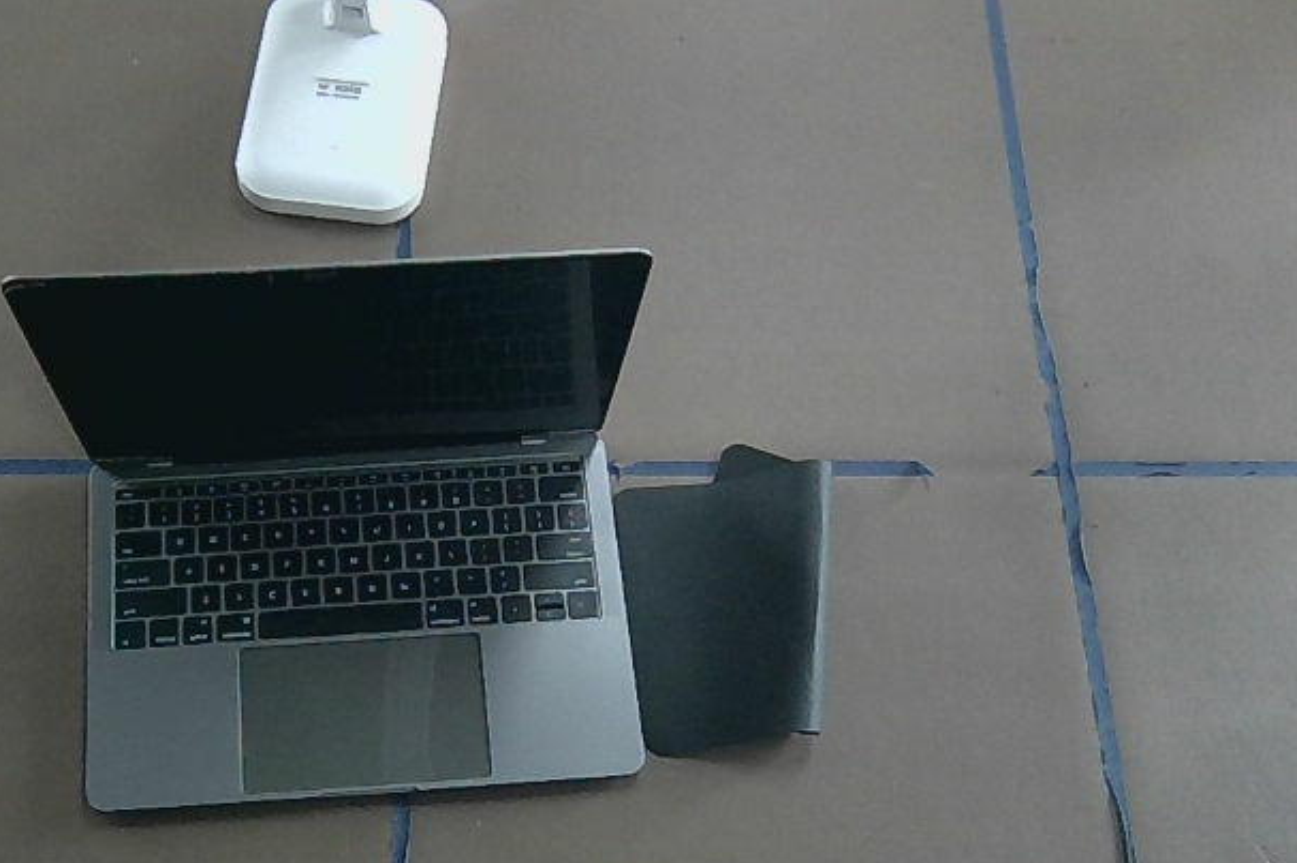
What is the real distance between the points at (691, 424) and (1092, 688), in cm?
27.7
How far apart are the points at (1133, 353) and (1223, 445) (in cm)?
7.9
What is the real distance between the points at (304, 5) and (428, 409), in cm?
30.7
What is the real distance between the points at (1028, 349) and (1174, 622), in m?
0.193
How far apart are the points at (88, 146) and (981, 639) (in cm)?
64.3
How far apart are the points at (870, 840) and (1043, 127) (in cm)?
50.5
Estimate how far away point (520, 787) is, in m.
0.826
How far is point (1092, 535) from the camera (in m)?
0.886
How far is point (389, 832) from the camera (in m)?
0.820
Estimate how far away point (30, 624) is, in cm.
86.0
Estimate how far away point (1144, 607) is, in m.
0.866
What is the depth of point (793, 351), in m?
0.930
